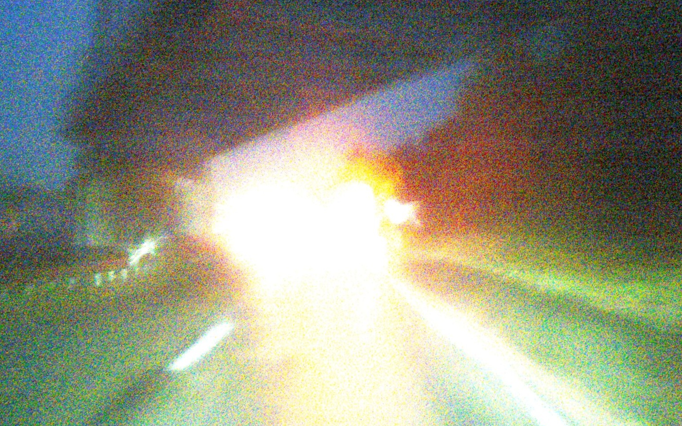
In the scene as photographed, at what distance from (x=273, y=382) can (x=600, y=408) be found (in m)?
3.16

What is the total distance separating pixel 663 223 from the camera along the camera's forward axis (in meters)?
21.2

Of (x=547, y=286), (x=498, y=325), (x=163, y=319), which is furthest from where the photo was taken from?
(x=547, y=286)

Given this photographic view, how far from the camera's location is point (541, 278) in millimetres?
18930

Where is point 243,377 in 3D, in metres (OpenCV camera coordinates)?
(-0.98, 1.58, 7.85)

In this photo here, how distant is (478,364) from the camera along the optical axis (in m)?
8.43

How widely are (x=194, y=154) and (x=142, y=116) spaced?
1403 centimetres

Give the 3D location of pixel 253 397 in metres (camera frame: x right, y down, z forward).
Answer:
(-0.77, 1.55, 6.84)

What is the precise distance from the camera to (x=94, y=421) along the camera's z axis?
6.09 m

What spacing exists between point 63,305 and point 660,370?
12.4 meters

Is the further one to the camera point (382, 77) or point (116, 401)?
point (382, 77)

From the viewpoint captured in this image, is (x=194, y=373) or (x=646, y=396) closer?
(x=646, y=396)

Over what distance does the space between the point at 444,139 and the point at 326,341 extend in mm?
46006

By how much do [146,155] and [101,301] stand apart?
2481 cm

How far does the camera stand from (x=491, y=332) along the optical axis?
10.3 metres

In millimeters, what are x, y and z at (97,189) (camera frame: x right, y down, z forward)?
(-11761, -1089, 37994)

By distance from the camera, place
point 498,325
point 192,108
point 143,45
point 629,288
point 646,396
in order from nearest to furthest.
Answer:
point 646,396 < point 498,325 < point 629,288 < point 143,45 < point 192,108

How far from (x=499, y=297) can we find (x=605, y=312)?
7.39 feet

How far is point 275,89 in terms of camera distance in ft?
92.3

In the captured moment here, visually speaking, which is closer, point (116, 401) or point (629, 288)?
point (116, 401)

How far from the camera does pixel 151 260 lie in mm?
26069

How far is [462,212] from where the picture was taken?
2127 inches

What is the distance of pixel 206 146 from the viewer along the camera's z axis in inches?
1617
